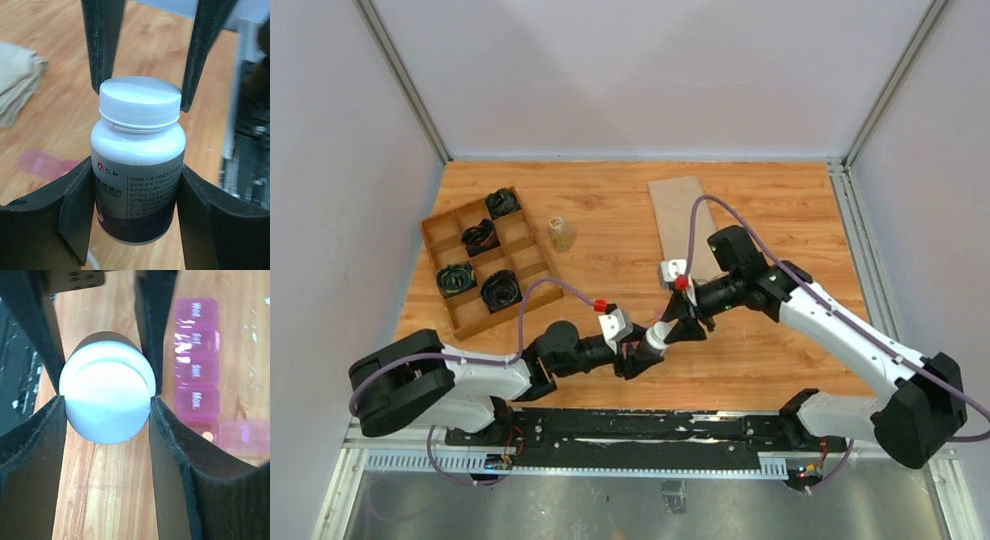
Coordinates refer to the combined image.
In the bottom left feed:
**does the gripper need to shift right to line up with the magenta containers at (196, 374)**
Yes.

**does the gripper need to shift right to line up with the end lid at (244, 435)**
Yes.

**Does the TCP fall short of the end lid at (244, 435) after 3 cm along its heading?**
Yes.

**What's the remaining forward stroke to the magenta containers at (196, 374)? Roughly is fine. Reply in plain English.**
For the fingertips to be even with the magenta containers at (196, 374), the arm must advance 0.10 m.

